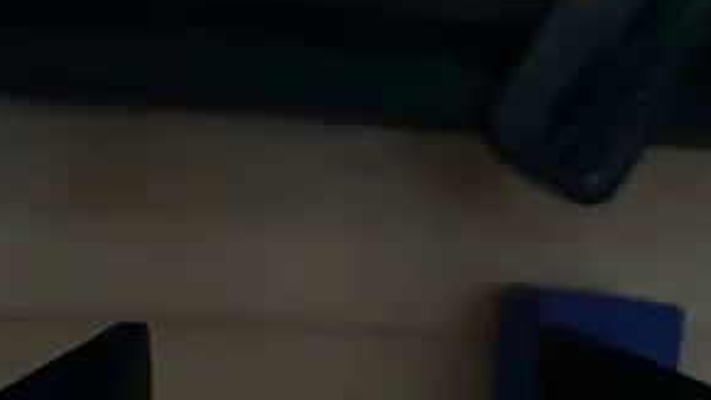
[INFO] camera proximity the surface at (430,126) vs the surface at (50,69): The surface at (50,69).
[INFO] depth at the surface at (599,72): 11.0 centimeters.
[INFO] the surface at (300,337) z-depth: 12.7 centimeters.
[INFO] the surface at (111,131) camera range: 12.1 centimeters.
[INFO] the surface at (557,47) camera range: 11.2 centimeters.
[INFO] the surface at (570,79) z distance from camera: 11.0 centimeters.
